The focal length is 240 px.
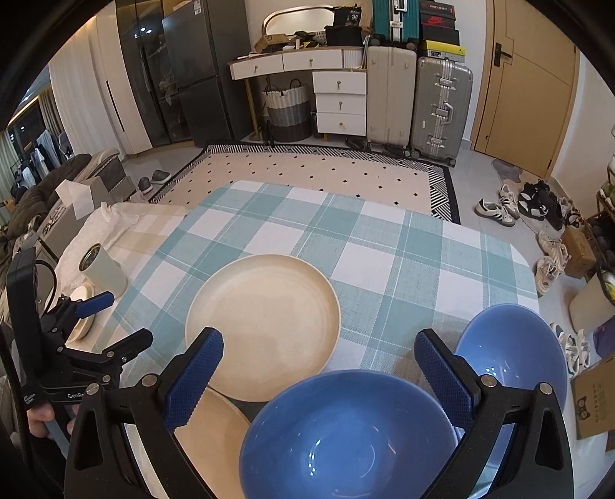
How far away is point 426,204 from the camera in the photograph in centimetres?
124.2

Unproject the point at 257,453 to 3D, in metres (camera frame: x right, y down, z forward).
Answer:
(-0.053, 0.163, 0.149)

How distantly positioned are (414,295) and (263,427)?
0.269m

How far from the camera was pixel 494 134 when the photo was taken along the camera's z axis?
61.07 inches

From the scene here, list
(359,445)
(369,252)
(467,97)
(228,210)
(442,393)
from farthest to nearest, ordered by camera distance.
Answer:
(467,97), (228,210), (369,252), (359,445), (442,393)

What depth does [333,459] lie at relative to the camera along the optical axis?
0.187 m

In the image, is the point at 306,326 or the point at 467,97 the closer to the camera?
the point at 306,326

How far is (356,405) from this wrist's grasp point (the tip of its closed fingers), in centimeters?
12.5

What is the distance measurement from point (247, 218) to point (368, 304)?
11.46 inches

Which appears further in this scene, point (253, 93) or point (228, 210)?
point (253, 93)

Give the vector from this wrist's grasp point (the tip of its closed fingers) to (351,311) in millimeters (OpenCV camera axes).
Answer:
(45, 28, 191)

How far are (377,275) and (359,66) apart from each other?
1.677m

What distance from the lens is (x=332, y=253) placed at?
1.263 ft

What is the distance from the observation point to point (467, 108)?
1.110 meters

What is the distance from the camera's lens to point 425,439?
0.153 metres

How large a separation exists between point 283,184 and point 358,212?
1104 mm

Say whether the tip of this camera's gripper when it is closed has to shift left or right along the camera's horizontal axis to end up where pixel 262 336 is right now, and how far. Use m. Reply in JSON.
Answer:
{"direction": "left", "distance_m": 0.076}

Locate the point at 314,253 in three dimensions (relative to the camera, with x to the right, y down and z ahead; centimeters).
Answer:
(-0.6, -1.9, 38.7)

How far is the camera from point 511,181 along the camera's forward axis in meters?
1.421

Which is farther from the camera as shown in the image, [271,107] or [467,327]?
[271,107]

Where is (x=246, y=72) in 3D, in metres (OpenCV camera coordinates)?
(-0.587, -1.565, 1.364)

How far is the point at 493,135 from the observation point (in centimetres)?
156.7

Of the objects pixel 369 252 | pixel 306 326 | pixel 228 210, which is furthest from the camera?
pixel 228 210

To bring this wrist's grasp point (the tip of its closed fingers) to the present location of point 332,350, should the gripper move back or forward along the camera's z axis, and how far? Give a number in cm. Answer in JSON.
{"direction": "forward", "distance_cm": 13.1}

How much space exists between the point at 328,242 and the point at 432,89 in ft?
5.089

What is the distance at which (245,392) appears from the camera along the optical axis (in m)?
0.242

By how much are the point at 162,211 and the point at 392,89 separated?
62.16 inches
